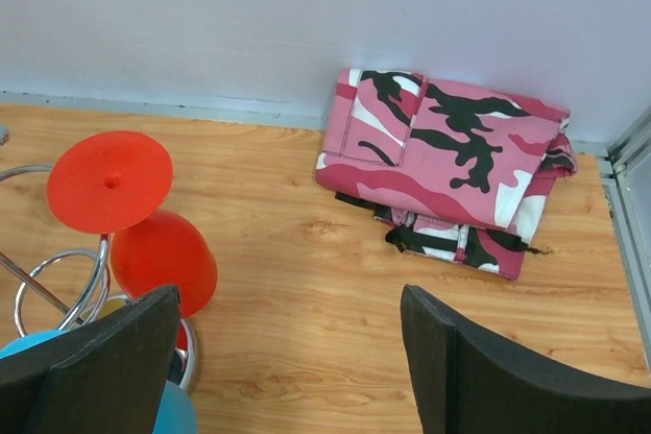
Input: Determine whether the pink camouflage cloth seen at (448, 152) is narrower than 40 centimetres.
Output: Yes.
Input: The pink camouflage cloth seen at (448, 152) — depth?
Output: Looks like 19.5 inches.
